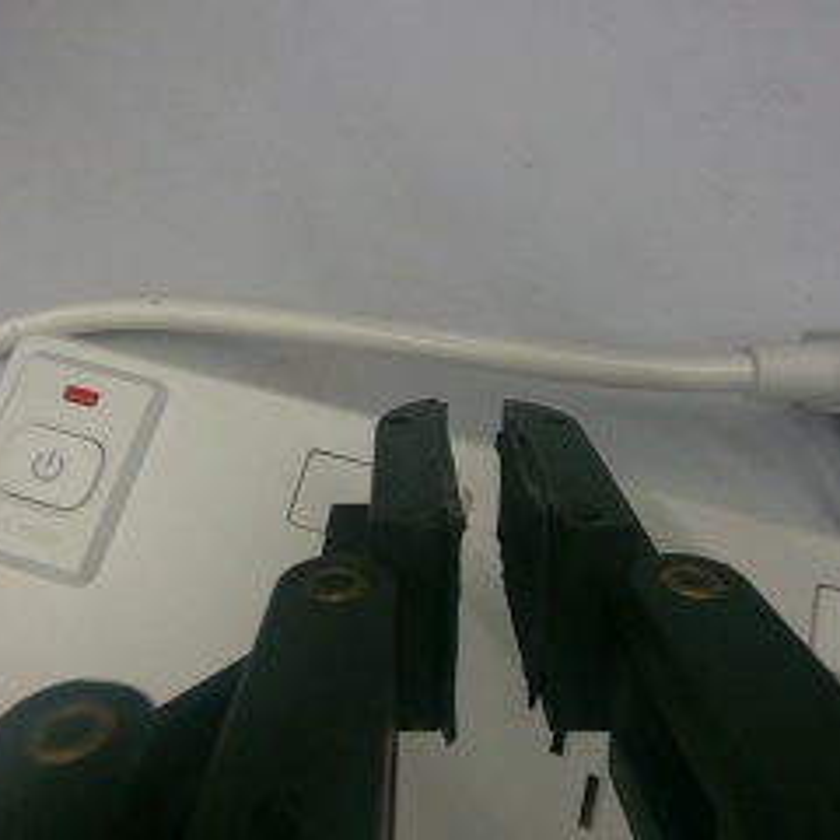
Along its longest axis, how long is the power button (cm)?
About 1.8 centimetres
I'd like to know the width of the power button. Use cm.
About 1.3 centimetres
